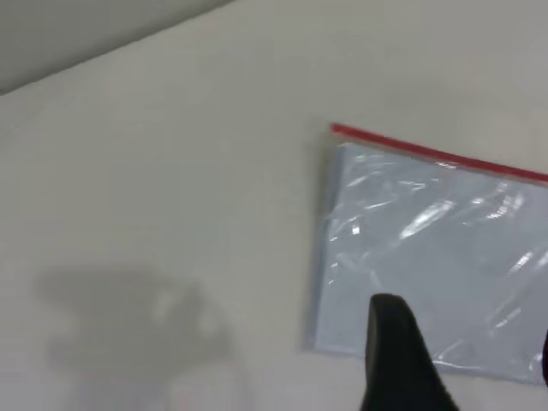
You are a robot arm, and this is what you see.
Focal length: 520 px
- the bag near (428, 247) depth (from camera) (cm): 57.4
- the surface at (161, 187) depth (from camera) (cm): 51.3
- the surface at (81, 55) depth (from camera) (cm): 51.2
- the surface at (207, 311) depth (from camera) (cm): 50.8
